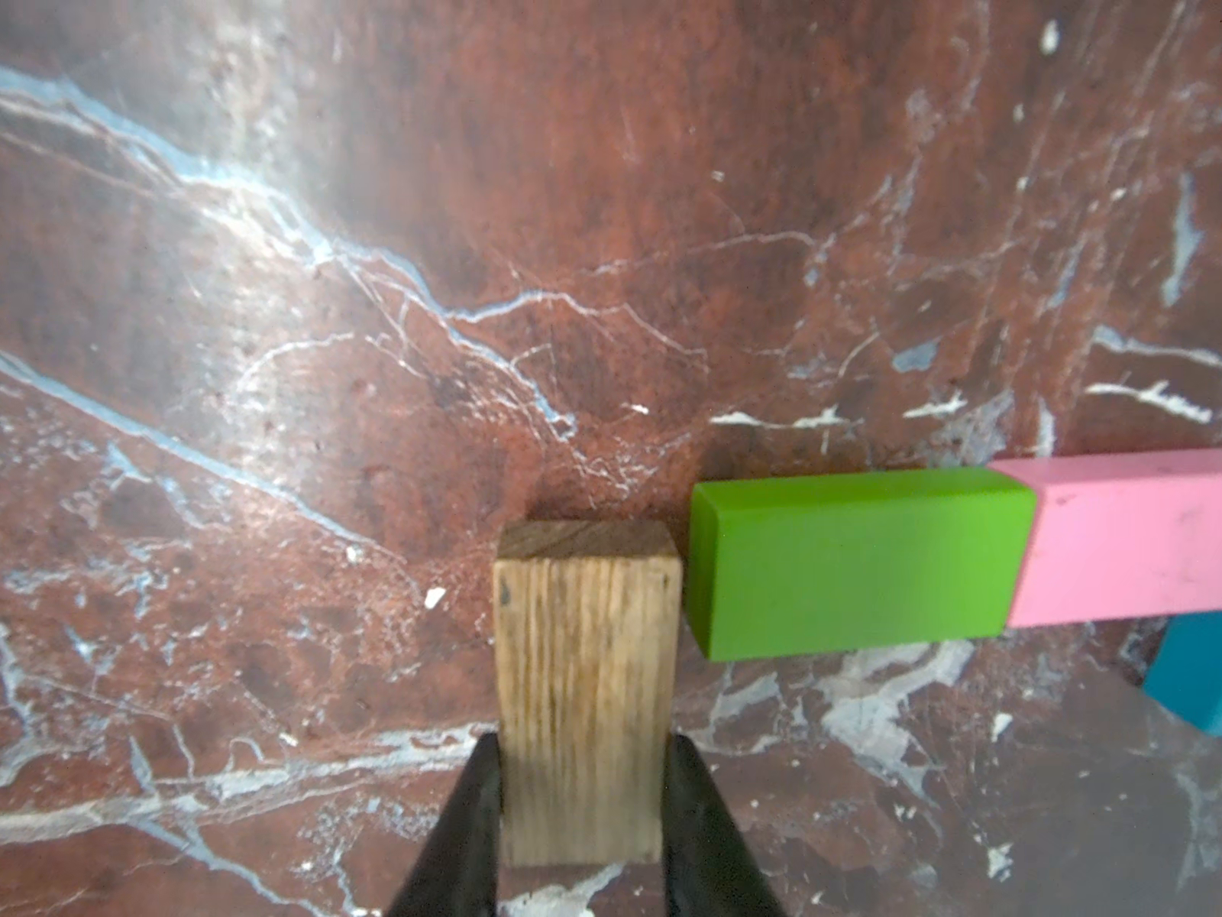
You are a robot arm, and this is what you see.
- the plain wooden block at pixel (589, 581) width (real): 2.8 centimetres
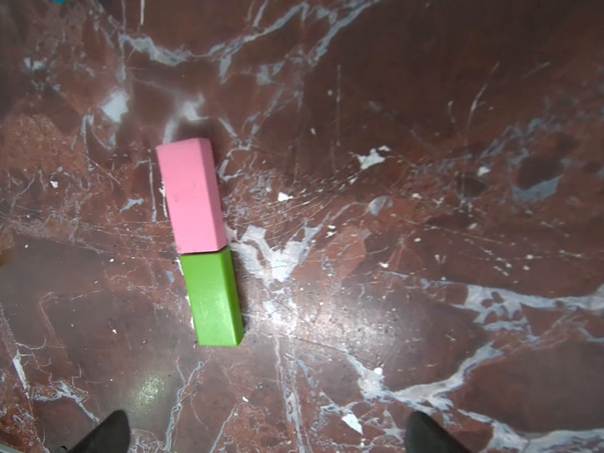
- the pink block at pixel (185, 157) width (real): 3.1 centimetres
